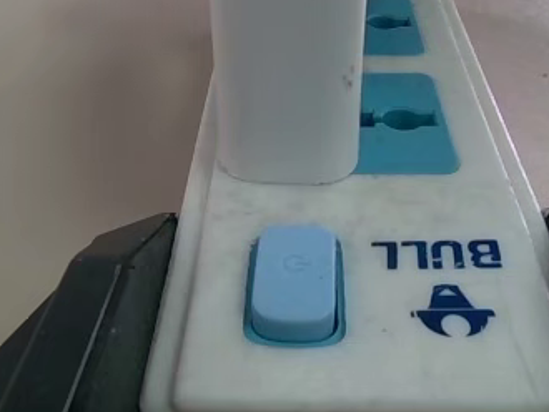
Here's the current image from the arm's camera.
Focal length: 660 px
Judging from the image, how far is pixel (x=52, y=55) from the white charger at pixel (x=290, y=2) (millimeters)? No need to be exact. Leave out the unit. 132
Guess how far pixel (x=405, y=7) is from the lens. Measure in millimeters. No need to be exact. Leave out the unit. 163
Distance of the white charger at pixel (x=290, y=2) from the lens (millimeters)? No need to be exact. Leave out the unit. 87
depth of pixel (x=311, y=108)
Measure in millimeters. No need to be exact. Leave out the unit. 98
distance camera pixel (x=52, y=55)
Measure in millimeters. No need to be exact. Leave out the unit. 198
